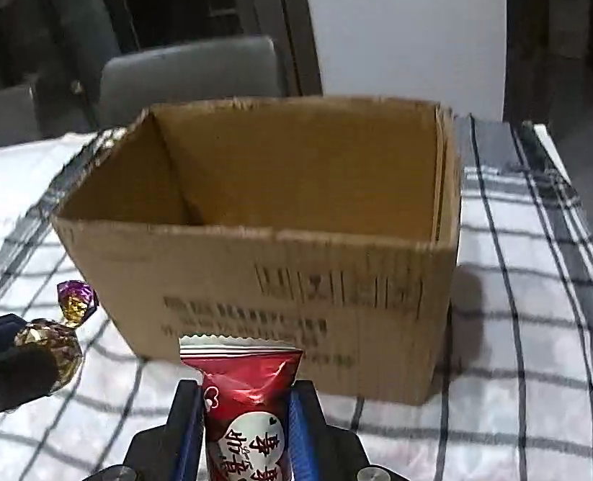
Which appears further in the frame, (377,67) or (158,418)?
(377,67)

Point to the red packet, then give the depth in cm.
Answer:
(247,441), 10.6 cm

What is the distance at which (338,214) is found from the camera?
0.370m

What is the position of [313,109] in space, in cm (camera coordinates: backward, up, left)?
(-31.0, 9.4, -1.3)

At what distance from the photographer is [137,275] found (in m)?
0.252

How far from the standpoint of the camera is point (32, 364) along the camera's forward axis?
0.368 feet

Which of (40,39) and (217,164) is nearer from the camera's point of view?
(217,164)

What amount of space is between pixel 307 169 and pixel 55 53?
5.861 feet

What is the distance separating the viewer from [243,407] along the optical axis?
4.25 inches

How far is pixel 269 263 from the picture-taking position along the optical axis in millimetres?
214

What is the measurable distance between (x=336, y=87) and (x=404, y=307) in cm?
130.1

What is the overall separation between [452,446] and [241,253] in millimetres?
187

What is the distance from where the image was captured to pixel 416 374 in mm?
252

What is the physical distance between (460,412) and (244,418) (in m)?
0.221

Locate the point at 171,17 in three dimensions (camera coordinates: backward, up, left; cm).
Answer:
(-320.4, 184.2, 96.0)

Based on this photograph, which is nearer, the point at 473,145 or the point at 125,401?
the point at 125,401

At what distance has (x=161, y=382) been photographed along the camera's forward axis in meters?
0.322

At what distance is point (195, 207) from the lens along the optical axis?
0.407 metres
